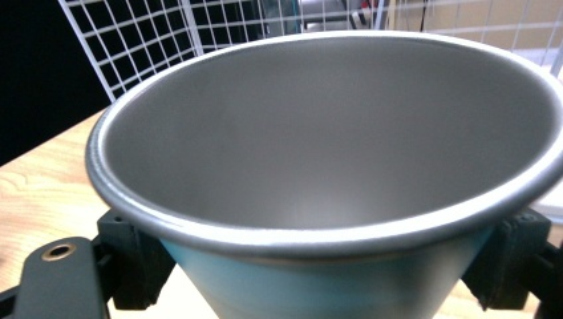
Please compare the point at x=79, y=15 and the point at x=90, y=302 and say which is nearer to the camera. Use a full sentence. In this photo, of the point at x=79, y=15 and the point at x=90, y=302, the one closer to the camera is the point at x=90, y=302.
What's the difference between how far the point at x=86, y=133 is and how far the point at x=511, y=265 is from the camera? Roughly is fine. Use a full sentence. With the point at x=511, y=265 set to zero depth, the point at x=86, y=133 sits at 36 centimetres.
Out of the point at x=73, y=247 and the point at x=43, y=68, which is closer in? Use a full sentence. Weighing the point at x=73, y=247 against the point at x=43, y=68 for camera distance, the nearer is the point at x=73, y=247.
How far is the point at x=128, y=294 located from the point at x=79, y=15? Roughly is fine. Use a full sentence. A string stretched from the point at x=128, y=294 to the point at x=79, y=15 would measure 134 centimetres.
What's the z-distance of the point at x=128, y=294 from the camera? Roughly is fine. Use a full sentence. Seen from the camera, the point at x=128, y=294 lies at a depth of 7 centimetres.
